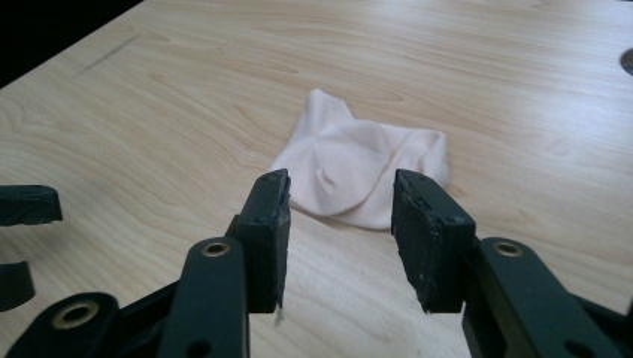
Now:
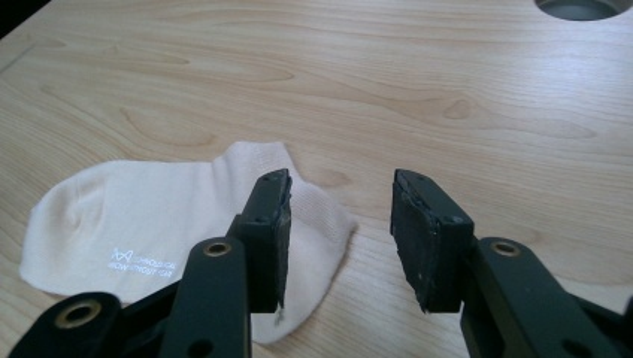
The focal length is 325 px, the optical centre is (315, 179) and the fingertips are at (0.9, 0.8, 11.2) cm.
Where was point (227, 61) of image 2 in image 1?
[336, 77]
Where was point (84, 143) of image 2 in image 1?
[202, 130]
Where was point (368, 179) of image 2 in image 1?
[481, 194]
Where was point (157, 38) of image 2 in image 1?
[262, 46]
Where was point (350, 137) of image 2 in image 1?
[461, 158]
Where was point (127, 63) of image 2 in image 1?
[235, 64]
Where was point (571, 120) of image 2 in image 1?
out of view
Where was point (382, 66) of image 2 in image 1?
[485, 101]
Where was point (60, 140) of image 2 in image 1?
[177, 124]
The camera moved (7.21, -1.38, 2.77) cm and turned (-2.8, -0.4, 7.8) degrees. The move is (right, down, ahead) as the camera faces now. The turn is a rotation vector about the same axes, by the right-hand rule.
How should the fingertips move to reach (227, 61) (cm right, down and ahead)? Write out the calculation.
In image 1: (336, 77)
Lens distortion: small
With the camera's turn undone = (336, 77) rotated by (2.8, 0.4, -7.8) degrees = (323, 57)
Parallax in x = 323 − 227 = 96 px
Pixels from centre = 323 − 315 = 8 px
Depth = (focal length × move right − pixels from centre × move ahead) ÷ parallax = (325 × 7.21 − 8 × 2.77) ÷ 96 = (2343.25 − 22.16) ÷ 96 = 2321.09 ÷ 96 = 24.2 cm
Right of the camera = (x − centre x) × depth ÷ focal length = (227 − 315) × 24.2 ÷ 325 = -6.6 cm
Down from the camera = (y − centre y) × depth ÷ focal length = (61 − 179) × 24.2 ÷ 325 = -8.8 cm
From the fingertips = (right, down, depth) − fingertips = (-6.6, -8.8, 24.2) − (0.9, 0.8, 11.2) = (-7.5, -9.6, 13.0) cm
Is that point where the fingertips would close? no
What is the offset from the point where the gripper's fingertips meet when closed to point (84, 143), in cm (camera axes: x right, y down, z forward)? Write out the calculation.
In image 1: (202, 130)
Lens distortion: small
With the camera's turn undone = (202, 130) rotated by (2.8, 0.4, -7.8) degrees = (197, 130)
Parallax in x = 197 − 84 = 113 px
Pixels from centre = 197 − 315 = -118 px
Depth = (focal length × move right − pixels from centre × move ahead) ÷ parallax = (325 × 7.21 − (-118) × 2.77) ÷ 113 = (2343.25 − (-326.86)) ÷ 113 = 2670.11 ÷ 113 = 23.6 cm
Right of the camera = (x − centre x) × depth ÷ focal length = (84 − 315) × 23.6 ÷ 325 = -16.8 cm
Down from the camera = (y − centre y) × depth ÷ focal length = (143 − 179) × 23.6 ÷ 325 = -2.6 cm
From the fingertips = (right, down, depth) − fingertips = (-16.8, -2.6, 23.6) − (0.9, 0.8, 11.2) = (-17.7, -3.4, 12.4) cm
Is that point where the fingertips would close? no
